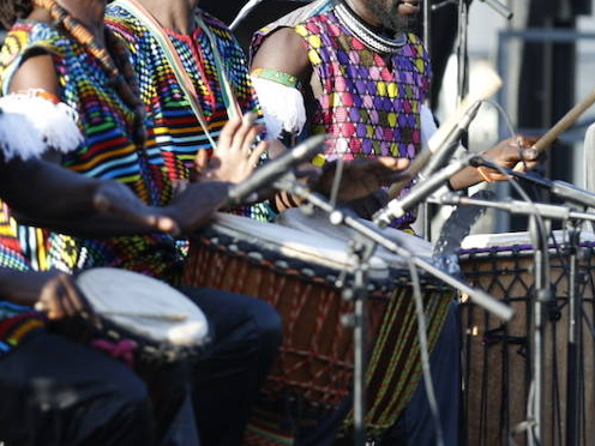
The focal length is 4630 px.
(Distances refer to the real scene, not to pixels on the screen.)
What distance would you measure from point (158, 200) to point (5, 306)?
54.7 inches

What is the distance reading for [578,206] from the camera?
1002cm

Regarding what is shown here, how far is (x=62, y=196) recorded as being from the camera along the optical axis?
9174 mm

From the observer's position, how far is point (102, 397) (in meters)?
8.41

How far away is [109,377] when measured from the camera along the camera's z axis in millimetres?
8461

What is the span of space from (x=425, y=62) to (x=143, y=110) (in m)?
2.40

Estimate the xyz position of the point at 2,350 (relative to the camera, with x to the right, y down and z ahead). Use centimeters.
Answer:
(-54, 23, 849)

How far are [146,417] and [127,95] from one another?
1561 mm

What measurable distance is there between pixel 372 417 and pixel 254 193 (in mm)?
1577

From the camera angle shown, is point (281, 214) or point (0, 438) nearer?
point (0, 438)

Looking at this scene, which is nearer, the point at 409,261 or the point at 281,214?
the point at 409,261

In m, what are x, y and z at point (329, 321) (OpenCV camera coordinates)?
(0.07, 0.21, 9.78)

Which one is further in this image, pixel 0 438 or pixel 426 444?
pixel 426 444

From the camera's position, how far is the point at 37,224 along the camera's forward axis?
9426mm

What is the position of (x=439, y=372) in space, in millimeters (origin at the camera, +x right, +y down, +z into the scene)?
(336, 352, 10945)

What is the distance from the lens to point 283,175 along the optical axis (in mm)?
8478

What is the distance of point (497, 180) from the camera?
11.7 metres

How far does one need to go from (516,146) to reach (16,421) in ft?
7.76

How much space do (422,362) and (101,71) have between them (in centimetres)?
93

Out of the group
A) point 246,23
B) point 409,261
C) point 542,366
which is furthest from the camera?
point 246,23

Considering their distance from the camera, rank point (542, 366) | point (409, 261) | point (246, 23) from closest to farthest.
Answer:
point (409, 261) → point (542, 366) → point (246, 23)

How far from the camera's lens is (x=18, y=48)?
9.73m

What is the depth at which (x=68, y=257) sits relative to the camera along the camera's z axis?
10006 mm
